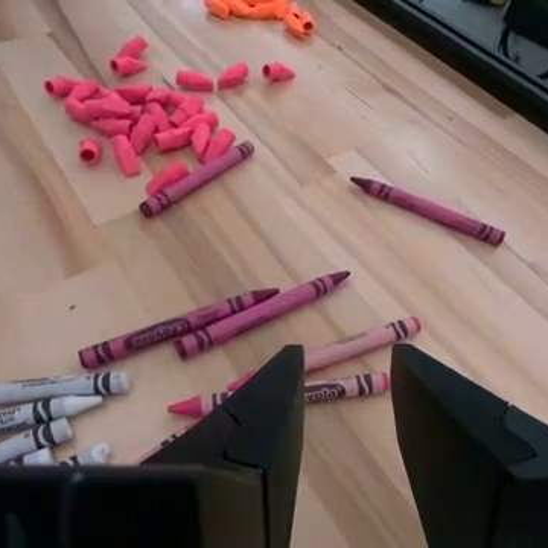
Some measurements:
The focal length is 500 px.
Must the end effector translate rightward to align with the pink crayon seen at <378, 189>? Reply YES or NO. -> YES.
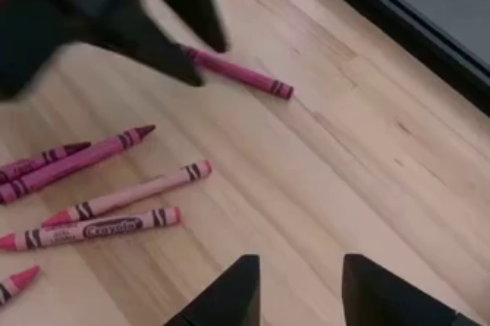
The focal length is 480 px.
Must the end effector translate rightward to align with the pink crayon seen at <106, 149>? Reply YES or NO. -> NO.
